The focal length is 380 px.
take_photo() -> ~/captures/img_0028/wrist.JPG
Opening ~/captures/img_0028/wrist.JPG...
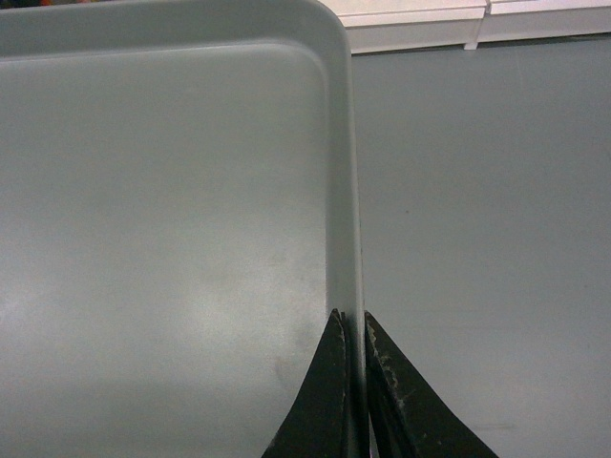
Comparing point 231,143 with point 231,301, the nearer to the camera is point 231,301.
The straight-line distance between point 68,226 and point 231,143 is 6.0 cm.
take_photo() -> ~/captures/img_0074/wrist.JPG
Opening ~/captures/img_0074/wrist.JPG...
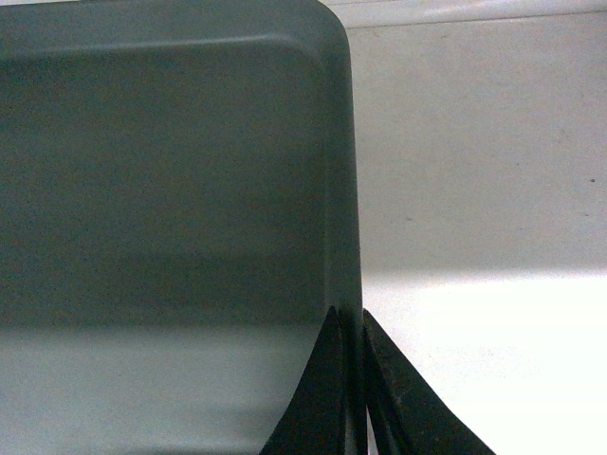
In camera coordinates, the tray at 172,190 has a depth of 13.0 cm.
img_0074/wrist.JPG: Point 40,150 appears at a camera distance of 14.3 cm.
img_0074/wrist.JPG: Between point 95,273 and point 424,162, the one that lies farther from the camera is point 424,162.
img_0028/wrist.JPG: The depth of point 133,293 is 11.3 cm.
